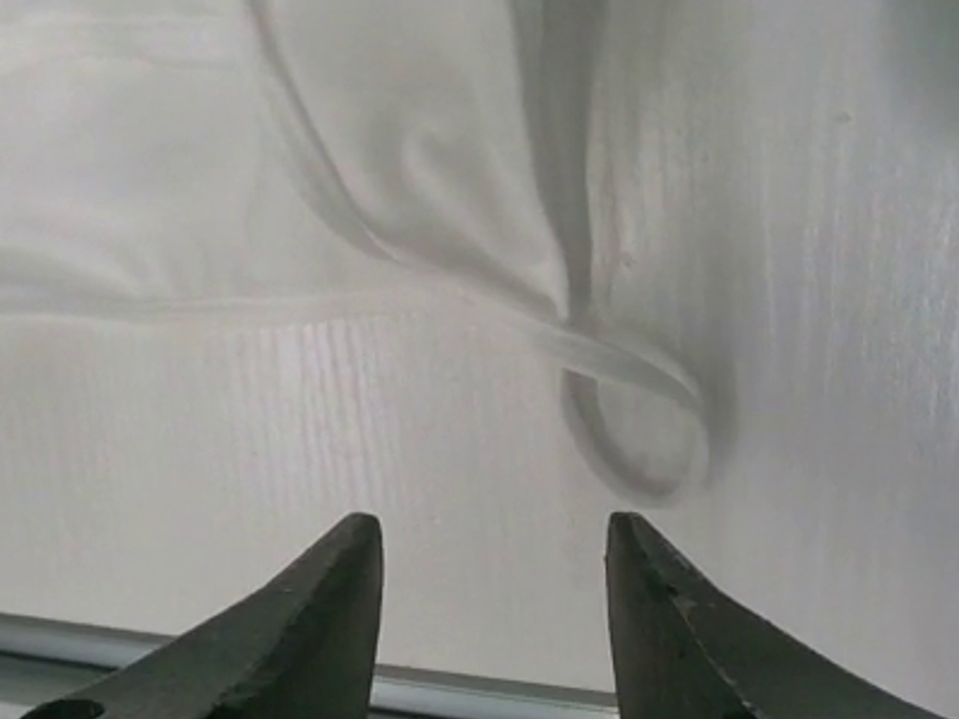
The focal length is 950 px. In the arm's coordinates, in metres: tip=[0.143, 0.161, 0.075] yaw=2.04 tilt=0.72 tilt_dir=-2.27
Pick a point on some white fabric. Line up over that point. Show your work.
White fabric: at (75, 58)
Where the gripper would land: (593, 431)
Error right in the image ≈ -0.128 m
Error up in the image ≈ 0.083 m
Image right, in the arm's axes = (cos(yaw), sin(yaw)) = (cos(2.04), sin(2.04)) = (-0.452, 0.892)
Image up, in the arm's axes = (-sin(yaw), cos(yaw)) = (-0.892, -0.452)
Move = error right × image right + error up × image up = -0.128 × (-0.452, 0.892) + 0.083 × (-0.892, -0.452) = (-0.016, -0.152) m
Goal = tip + move = (0.143, 0.161) + (-0.016, -0.152) = (0.127, 0.009) m
Length of the move = √((-0.016)² + (-0.152)²) = 0.153 m
Lined up before moving (within 0.02 m)? 0.153 ≥ 0.02, so no
